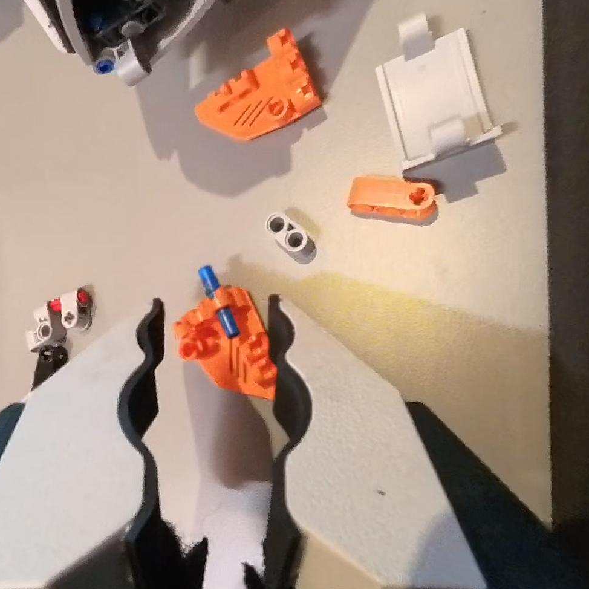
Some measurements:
- What distance separates the grey two-hole connector located at (x=291, y=230) from the camera in cm? Use a full sentence.
- The camera sees the grey two-hole connector located at (x=291, y=230) at a depth of 15.5 cm.
- What distance separates the orange beam located at (x=392, y=200) from the camera in cm? Use a full sentence.
- The camera sees the orange beam located at (x=392, y=200) at a depth of 14.5 cm.
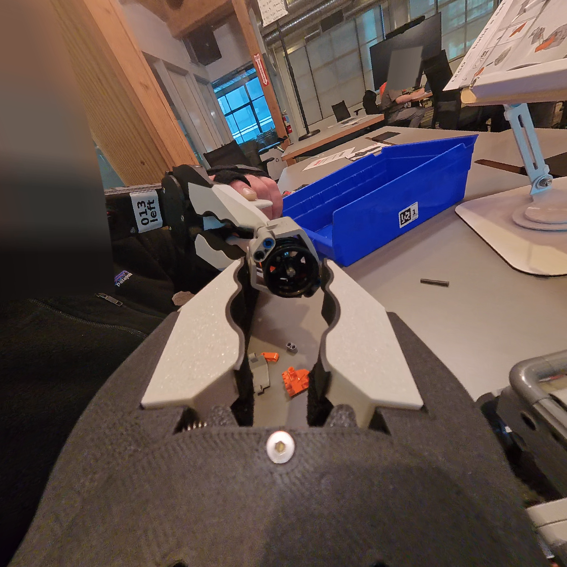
- What distance separates the stand located at (x=521, y=214) from the camera in cm? Use a full sentence.
- The camera sees the stand located at (x=521, y=214) at a depth of 33.1 cm.
- What distance separates the blue bin located at (x=383, y=196) from the camera in cm? Use a full sentence.
- The camera sees the blue bin located at (x=383, y=196) at a depth of 36.0 cm.
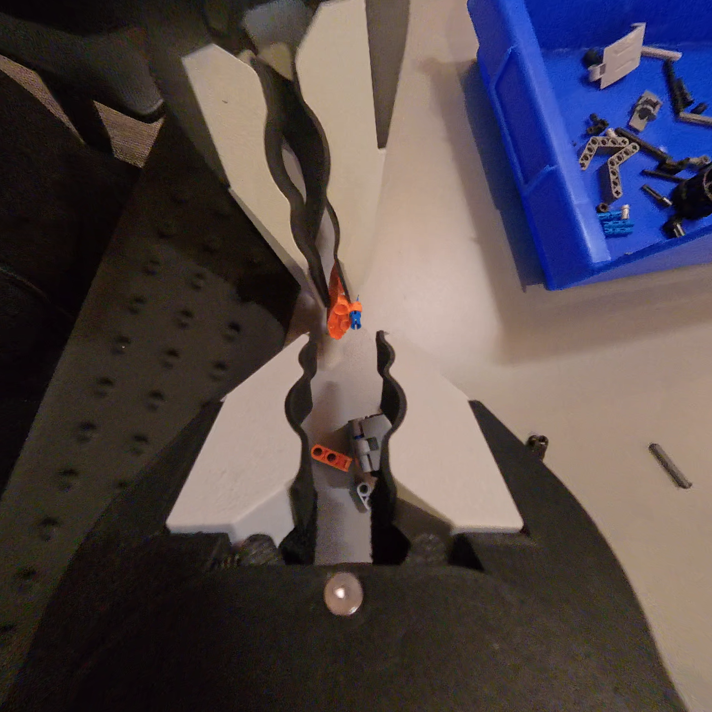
- What distance separates the grey assembly located at (x=365, y=441) from the camera in cm? Use a full sentence.
- The camera sees the grey assembly located at (x=365, y=441) at a depth of 15.6 cm.
- What distance separates the black studded panel located at (x=146, y=357) from the camera in cm? Use a full sentence.
- The camera sees the black studded panel located at (x=146, y=357) at a depth of 15.9 cm.
